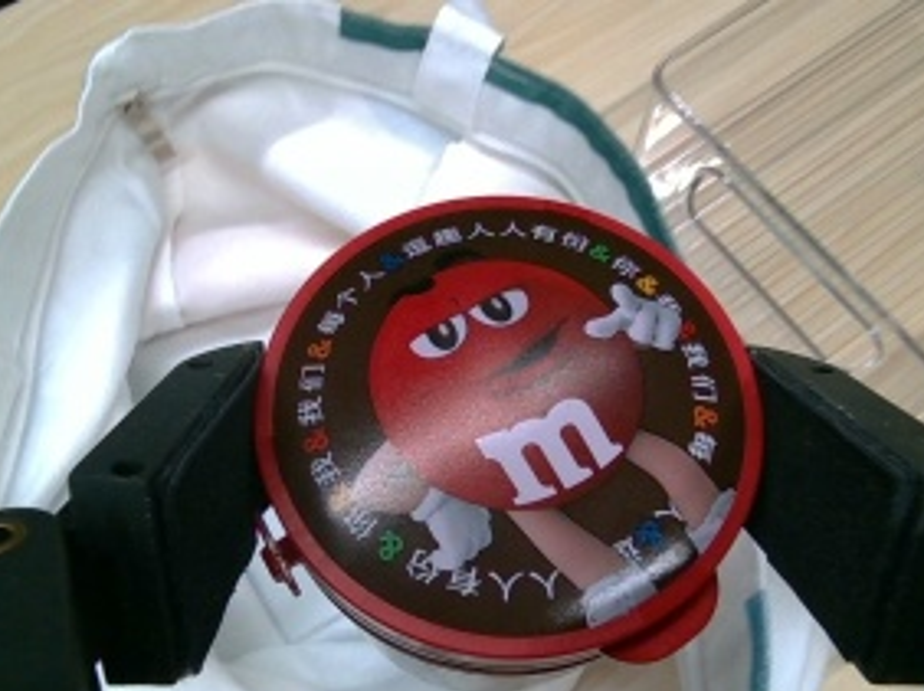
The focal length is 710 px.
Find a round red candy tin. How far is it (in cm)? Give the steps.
Pixel: (509, 440)
Endpoints: (262, 455), (758, 414)
Size in the image = sqrt((758 - 262)^2 + (455 - 414)^2) = 498 px
Actual size ≈ 6.3 cm
Distance from the camera = focal length * actual size / size in the image = 710 * 6.3 / 498 = 9.0 cm
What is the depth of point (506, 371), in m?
0.090
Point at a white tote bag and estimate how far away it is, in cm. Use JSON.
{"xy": [293, 119], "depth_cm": 27.3}
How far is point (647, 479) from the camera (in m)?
0.086
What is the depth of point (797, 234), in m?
0.306
